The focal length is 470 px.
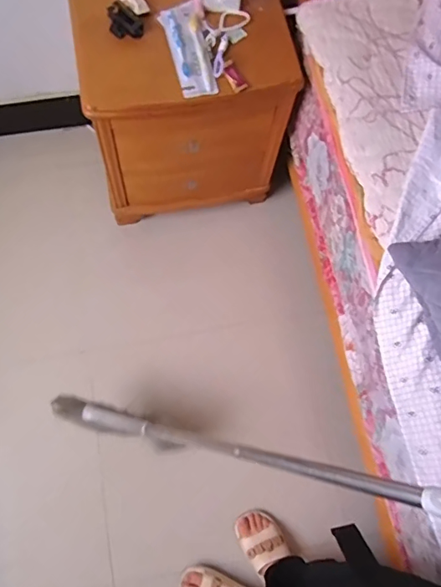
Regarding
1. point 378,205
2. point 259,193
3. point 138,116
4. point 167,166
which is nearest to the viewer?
point 378,205

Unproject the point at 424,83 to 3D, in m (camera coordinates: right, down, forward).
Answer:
(0.406, -0.416, 1.003)

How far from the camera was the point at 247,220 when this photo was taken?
4.942 ft

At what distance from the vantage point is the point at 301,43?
1094 millimetres

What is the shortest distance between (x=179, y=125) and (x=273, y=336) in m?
0.766

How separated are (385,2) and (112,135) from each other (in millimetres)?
644

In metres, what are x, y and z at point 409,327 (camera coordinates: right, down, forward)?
(0.336, 0.063, 0.854)

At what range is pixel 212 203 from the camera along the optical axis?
1.439m

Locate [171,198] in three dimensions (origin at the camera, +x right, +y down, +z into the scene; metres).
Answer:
(-0.142, -0.267, 1.361)

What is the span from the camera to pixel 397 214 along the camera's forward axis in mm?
919

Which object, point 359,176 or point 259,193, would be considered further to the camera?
point 259,193

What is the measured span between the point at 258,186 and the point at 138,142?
423 mm

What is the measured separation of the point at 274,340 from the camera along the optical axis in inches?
61.99

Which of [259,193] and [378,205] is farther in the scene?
[259,193]

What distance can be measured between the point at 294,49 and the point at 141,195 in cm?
52.0

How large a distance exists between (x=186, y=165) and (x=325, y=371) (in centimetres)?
78.2

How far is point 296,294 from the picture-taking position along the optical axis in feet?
5.097

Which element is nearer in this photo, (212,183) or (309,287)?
(212,183)

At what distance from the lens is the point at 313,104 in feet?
3.589

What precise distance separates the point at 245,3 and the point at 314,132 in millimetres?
314

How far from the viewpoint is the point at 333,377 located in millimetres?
1517

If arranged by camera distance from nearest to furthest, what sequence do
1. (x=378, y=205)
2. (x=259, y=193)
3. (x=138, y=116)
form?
(x=378, y=205), (x=138, y=116), (x=259, y=193)

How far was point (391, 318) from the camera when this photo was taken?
876 mm
